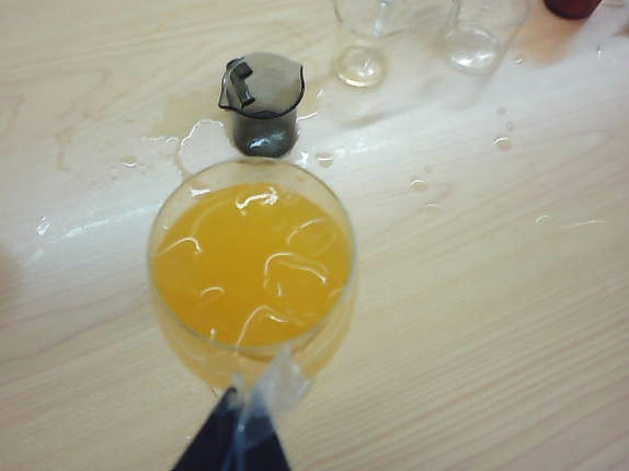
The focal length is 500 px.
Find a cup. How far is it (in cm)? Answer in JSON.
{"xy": [372, 10], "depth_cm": 47.4}
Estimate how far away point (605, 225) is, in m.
0.38
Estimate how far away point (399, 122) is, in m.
0.42
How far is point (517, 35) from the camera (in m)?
0.47
